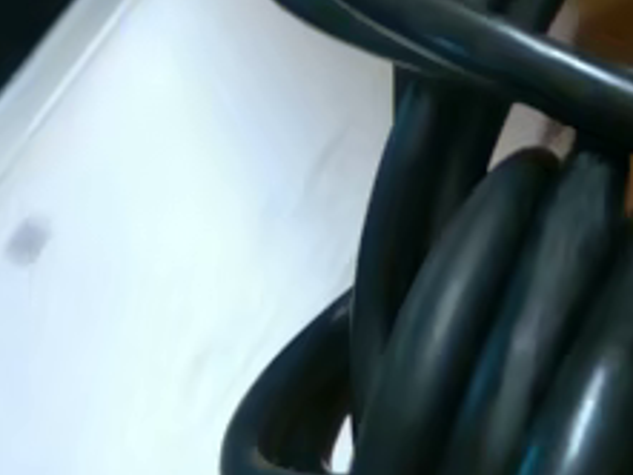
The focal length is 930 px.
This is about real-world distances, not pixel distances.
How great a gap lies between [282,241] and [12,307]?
19.7 centimetres

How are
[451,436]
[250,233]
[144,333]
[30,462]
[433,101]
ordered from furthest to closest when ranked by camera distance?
[250,233] > [144,333] > [30,462] > [433,101] > [451,436]

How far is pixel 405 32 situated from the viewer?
9.0 centimetres

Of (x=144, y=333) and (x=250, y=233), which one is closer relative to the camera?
(x=144, y=333)

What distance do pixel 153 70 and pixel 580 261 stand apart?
594 millimetres

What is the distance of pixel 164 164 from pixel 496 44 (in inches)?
21.84

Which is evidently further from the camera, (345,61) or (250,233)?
(345,61)

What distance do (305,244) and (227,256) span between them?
67mm

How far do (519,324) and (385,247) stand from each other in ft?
0.07

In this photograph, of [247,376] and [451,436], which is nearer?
[451,436]

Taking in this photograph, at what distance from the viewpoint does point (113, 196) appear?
23.52 inches

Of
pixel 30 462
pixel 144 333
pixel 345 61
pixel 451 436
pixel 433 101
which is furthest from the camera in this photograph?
pixel 345 61

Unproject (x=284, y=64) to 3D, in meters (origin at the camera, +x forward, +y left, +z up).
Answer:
(0.719, 0.023, 0.133)

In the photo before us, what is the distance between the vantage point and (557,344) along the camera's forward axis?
73 mm

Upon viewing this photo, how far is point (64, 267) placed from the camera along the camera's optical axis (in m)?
0.56

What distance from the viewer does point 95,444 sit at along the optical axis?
54.4cm

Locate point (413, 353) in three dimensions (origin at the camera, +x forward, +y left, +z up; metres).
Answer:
(0.075, -0.008, -0.009)

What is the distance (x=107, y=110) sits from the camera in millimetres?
613

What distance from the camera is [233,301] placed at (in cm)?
62.6

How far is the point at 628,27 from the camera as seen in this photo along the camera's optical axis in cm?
88.9

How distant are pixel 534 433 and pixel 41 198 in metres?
0.53

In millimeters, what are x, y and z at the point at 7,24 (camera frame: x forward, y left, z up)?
(644, 206, 144)

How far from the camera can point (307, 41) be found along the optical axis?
0.74 m
